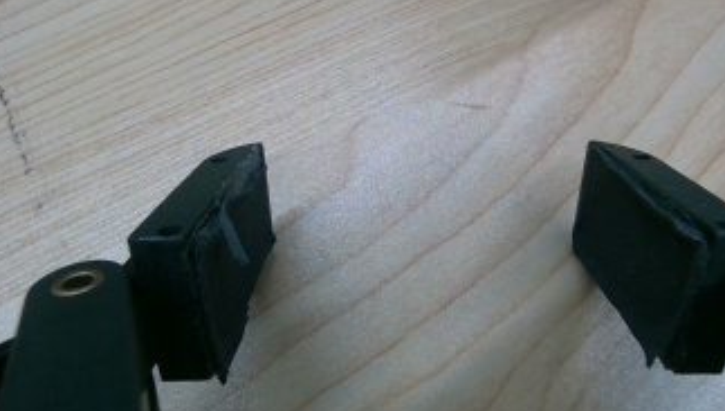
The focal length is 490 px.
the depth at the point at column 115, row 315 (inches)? Close to 2.4 inches.
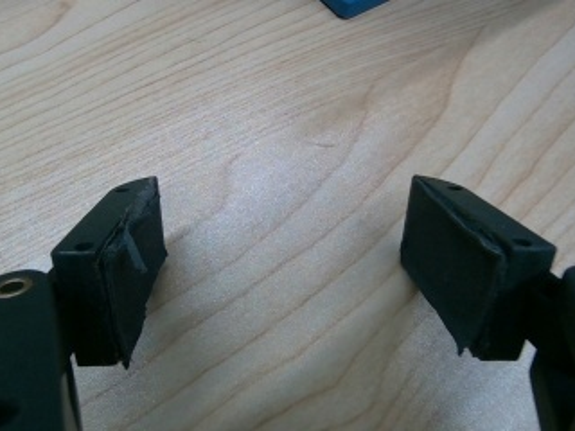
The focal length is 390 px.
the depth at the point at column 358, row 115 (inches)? Close to 5.1 inches.
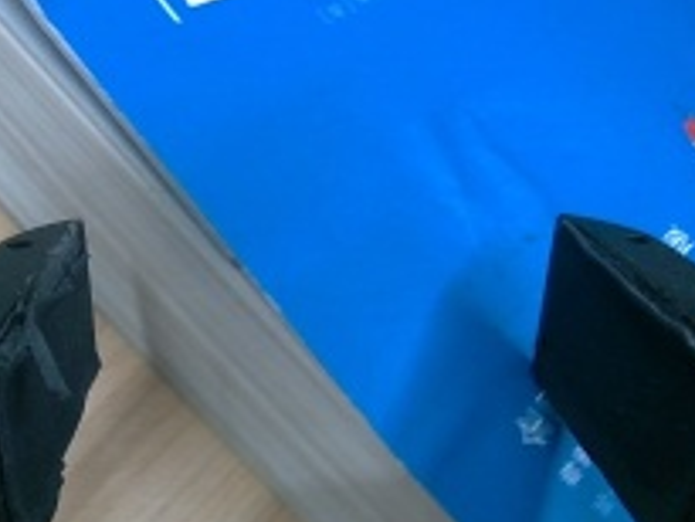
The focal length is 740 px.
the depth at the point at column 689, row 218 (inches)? Close to 5.4 inches.
